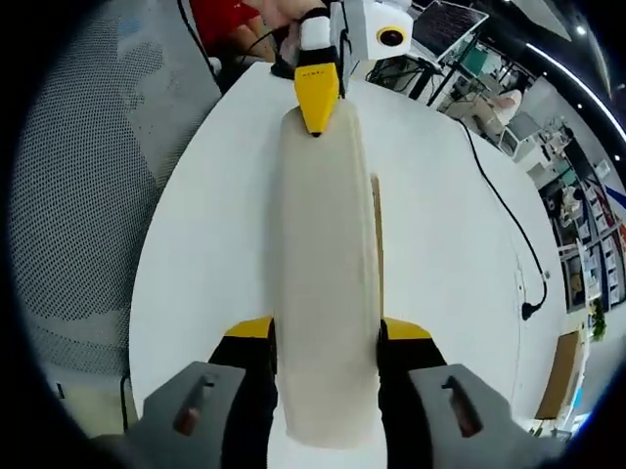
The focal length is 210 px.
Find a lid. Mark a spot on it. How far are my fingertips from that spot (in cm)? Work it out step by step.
Where the fingertips would meet: pixel (340, 312), depth: about 12.8 cm
Lid: pixel (324, 284), depth: about 9.6 cm
Forward = object depth - fingertip depth = 9.6 - 12.8 = -3.2 cm
Right of the fingertips: about -1.1 cm
Down from the fingertips: about -2.8 cm
Distance = sqrt(forward^2 + right^2 + down^2) = sqrt((-3.2)^2 + (-1.1)^2 + (-2.8)^2) = 4.4 cm
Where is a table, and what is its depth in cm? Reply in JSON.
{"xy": [196, 253], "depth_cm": 16.7}
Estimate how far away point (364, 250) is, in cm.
9.8
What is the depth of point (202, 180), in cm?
20.1
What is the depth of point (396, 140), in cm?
31.3
